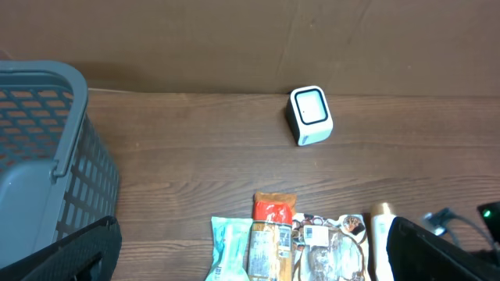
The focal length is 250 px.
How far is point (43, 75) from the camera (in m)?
0.341
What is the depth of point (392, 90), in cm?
74.1
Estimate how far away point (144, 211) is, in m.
0.536
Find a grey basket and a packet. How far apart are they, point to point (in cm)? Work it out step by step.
Grey basket: at (58, 167), depth ≈ 29.6 cm
Packet: at (269, 254), depth ≈ 48.7 cm
Gap across the image ≈ 32.3 cm
Depth gap = 48.7 - 29.6 = 19.1 cm
Straight-line distance = √(gap across the image² + depth gap²) = √(32.3² + 19.1²) = 37.5 cm
